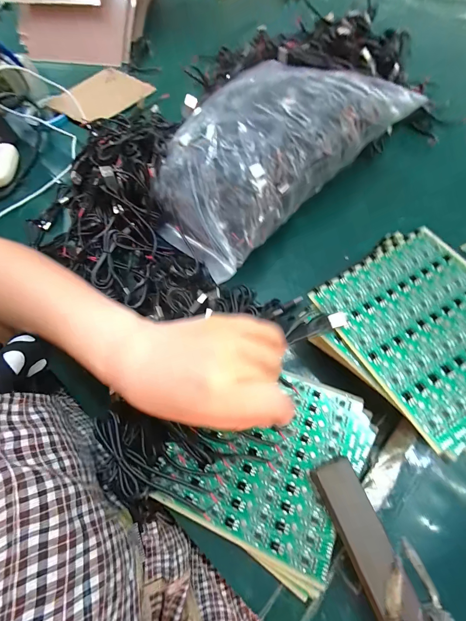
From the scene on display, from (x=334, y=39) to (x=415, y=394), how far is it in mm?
417

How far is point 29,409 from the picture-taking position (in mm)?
182

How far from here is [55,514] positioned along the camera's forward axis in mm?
149

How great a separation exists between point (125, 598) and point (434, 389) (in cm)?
25.9

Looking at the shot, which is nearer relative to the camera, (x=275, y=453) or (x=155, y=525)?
(x=275, y=453)

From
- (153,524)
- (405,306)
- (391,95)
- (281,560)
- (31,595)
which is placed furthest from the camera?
(391,95)

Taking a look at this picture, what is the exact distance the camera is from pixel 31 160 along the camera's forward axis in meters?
0.472

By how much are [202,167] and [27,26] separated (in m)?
0.699

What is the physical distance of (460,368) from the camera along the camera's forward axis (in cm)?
22.0

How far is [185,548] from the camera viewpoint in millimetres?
301

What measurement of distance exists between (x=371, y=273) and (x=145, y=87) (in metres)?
0.587

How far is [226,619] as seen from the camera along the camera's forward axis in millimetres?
303

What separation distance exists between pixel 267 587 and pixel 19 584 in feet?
0.623

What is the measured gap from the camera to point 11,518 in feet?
0.448

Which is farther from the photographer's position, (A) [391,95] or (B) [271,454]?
(A) [391,95]

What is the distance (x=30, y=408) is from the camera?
18.3 centimetres

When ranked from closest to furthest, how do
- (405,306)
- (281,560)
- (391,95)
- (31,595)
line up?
(31,595), (281,560), (405,306), (391,95)

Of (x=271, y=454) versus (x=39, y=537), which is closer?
(x=39, y=537)

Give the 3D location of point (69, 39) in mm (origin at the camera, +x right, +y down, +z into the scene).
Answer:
(-374, -620, 628)

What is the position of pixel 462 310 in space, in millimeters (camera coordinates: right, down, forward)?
(201, 0, 240)

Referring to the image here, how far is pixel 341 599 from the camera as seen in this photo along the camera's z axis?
0.222m

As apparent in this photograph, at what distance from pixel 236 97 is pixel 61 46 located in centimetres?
64.6

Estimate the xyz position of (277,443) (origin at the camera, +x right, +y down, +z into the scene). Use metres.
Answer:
(0.039, 0.118, 0.243)
